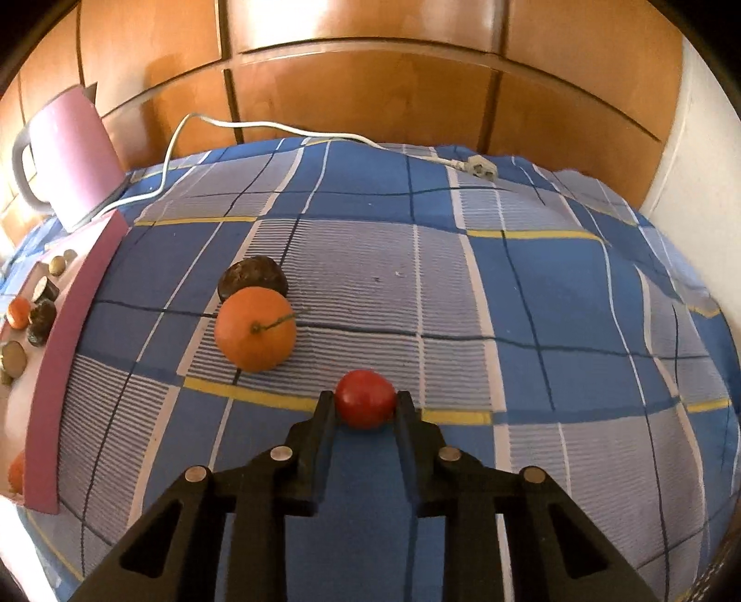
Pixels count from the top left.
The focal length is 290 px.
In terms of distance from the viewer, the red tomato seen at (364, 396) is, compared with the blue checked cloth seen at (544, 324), closer.
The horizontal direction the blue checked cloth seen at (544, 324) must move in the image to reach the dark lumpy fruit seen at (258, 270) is left.
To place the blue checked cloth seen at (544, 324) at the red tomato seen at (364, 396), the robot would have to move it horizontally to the left in the image.
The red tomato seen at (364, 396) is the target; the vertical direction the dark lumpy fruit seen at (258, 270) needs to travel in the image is down.
